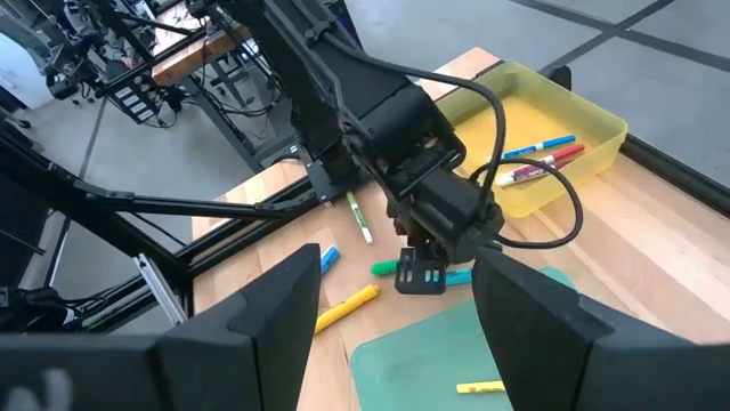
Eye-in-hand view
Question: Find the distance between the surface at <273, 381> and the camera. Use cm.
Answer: About 6.6 cm

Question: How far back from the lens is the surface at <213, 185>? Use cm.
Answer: About 226.0 cm

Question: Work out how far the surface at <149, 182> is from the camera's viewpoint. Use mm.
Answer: About 2573 mm

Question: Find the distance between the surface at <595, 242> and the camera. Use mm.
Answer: About 464 mm

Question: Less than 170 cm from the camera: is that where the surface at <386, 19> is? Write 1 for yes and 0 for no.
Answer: 0

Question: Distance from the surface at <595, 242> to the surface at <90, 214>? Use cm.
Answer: About 70.1 cm

